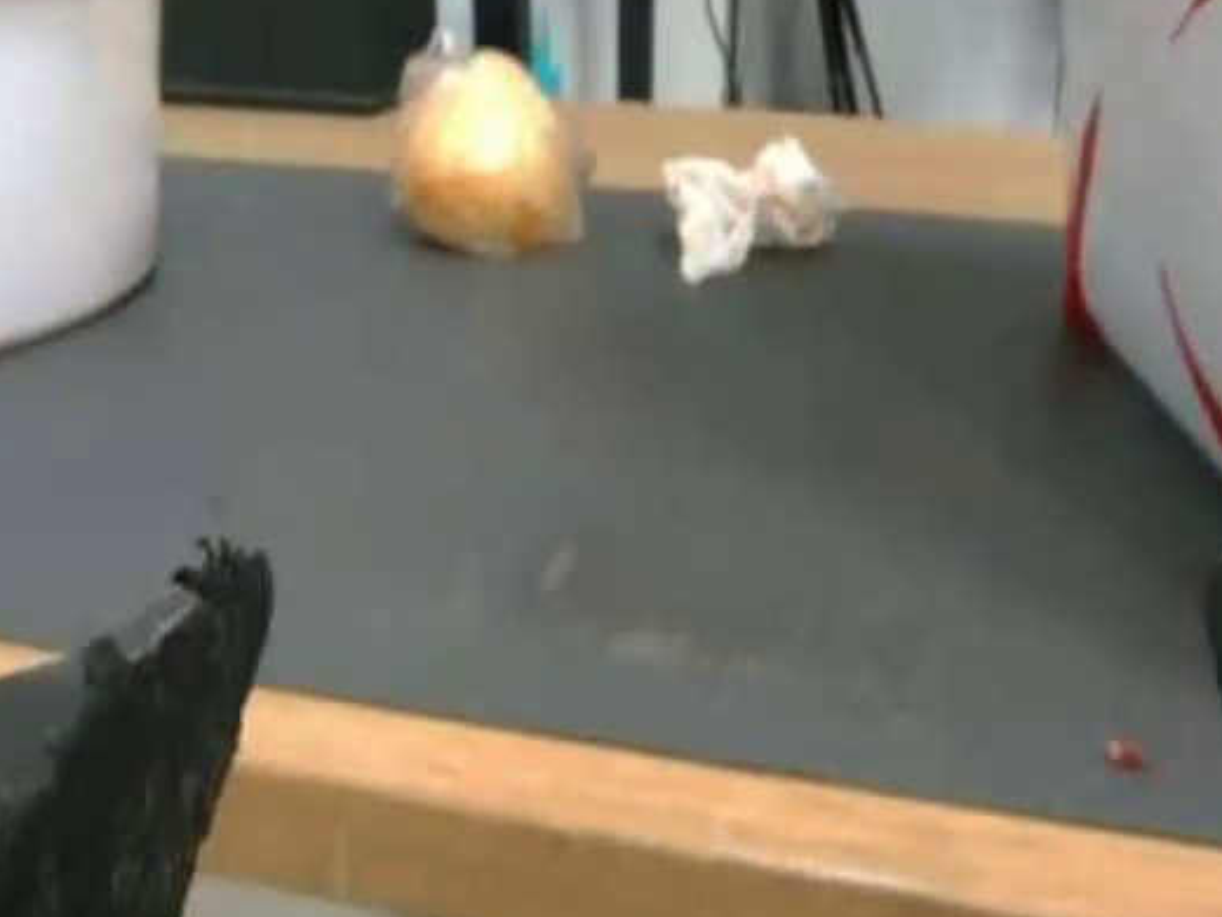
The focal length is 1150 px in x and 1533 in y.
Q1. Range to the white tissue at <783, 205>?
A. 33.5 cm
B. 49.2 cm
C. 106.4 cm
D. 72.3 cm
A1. B

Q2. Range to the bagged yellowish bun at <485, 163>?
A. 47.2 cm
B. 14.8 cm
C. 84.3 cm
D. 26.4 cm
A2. A

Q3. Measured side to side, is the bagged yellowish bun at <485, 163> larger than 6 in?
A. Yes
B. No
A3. B

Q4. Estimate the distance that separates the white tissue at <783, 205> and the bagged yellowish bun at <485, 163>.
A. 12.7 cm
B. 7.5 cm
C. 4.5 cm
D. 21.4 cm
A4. A

